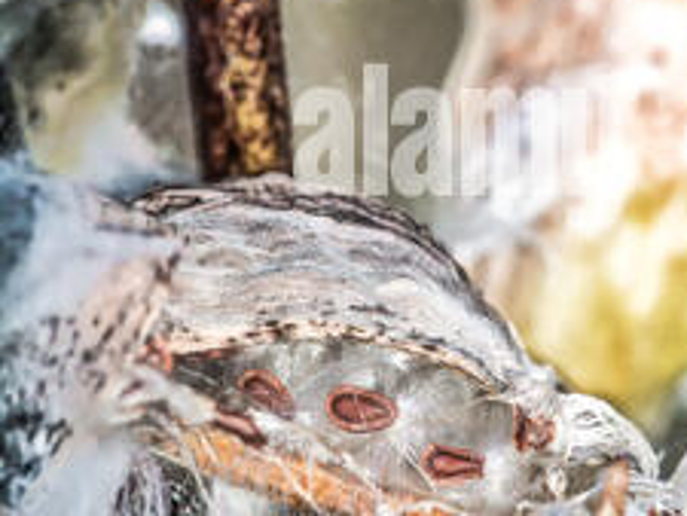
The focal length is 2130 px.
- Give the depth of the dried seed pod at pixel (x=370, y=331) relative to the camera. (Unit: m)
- 0.29 meters
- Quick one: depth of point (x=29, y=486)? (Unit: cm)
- 28 centimeters
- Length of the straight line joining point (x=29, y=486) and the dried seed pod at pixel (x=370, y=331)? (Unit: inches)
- 2 inches
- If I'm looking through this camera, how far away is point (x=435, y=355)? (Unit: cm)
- 29 centimeters
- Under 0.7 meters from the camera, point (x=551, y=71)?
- yes
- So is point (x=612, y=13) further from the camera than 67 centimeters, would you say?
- no
